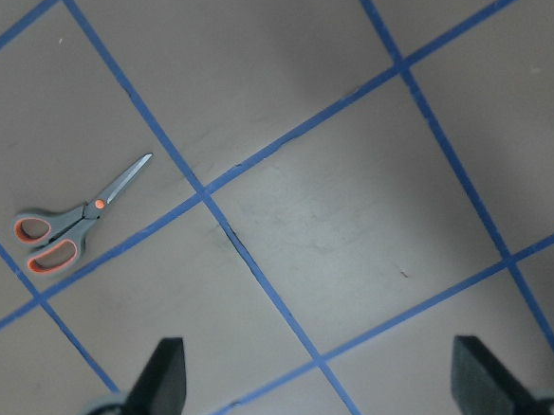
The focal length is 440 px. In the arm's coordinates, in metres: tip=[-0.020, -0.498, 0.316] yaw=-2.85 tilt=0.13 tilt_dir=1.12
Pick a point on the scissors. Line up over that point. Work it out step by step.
Scissors: pixel (61, 232)
Going straight down, the gripper lands at: (320, 216)
Offset right in the picture ≈ -0.282 m
Offset up in the picture ≈ -0.019 m
Picture right, in the arm's axes = (cos(yaw), sin(yaw)) = (cos(-2.85), sin(-2.85)) = (-0.958, -0.287)
Picture up, in the arm's axes = (-sin(yaw), cos(yaw)) = (0.287, -0.958)
Move = offset right × picture right + offset up × picture up = -0.282 × (-0.958, -0.287) + (-0.019) × (0.287, -0.958) = (0.265, 0.099) m
Goal = tip + move = (-0.020, -0.498) + (0.265, 0.099) = (0.245, -0.399) m
Length of the move = √(0.265² + 0.099²) = 0.283 m
Lined up to begin with (within 0.02 m)? 0.283 ≥ 0.02, so no
